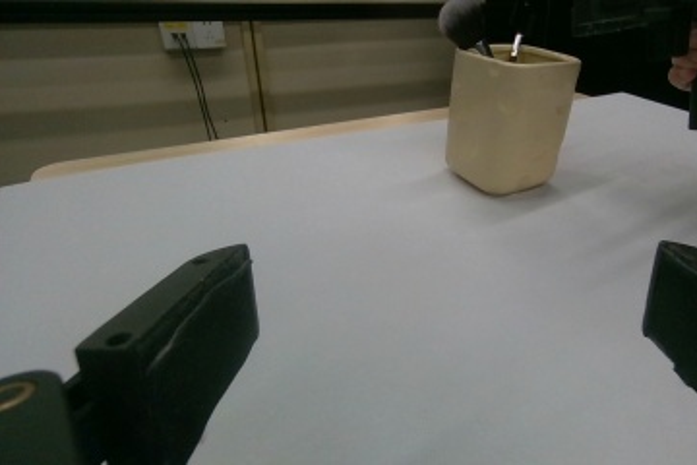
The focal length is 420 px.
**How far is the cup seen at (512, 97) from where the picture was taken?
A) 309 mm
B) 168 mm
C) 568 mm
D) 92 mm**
A

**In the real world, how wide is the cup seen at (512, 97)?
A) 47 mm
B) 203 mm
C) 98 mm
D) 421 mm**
C

